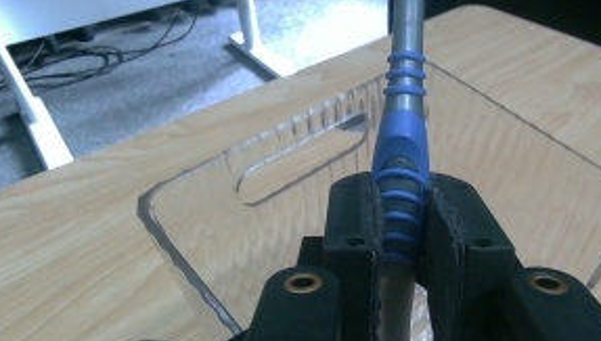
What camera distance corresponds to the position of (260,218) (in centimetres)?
14.9

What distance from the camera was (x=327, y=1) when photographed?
6.606 ft

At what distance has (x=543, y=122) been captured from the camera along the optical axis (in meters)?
0.323

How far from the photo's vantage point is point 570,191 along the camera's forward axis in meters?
0.134

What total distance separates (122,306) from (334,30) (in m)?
1.688

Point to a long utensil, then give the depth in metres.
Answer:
(401, 147), 0.106 metres

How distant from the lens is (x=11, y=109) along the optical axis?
5.015ft

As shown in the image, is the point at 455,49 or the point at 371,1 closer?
the point at 455,49

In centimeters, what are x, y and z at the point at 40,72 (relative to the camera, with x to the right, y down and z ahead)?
(-86.7, -32.8, 166.8)

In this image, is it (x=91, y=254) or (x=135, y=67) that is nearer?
(x=91, y=254)

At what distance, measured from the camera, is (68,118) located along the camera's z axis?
1.440 m

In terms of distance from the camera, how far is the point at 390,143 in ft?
0.356

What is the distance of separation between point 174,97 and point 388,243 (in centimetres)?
147.0

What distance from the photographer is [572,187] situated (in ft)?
0.435

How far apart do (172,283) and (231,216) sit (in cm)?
11.9

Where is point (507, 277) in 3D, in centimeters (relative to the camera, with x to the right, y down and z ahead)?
(3.4, 1.8, 7.1)

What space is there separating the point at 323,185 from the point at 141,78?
5.109 feet

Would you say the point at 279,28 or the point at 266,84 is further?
the point at 279,28
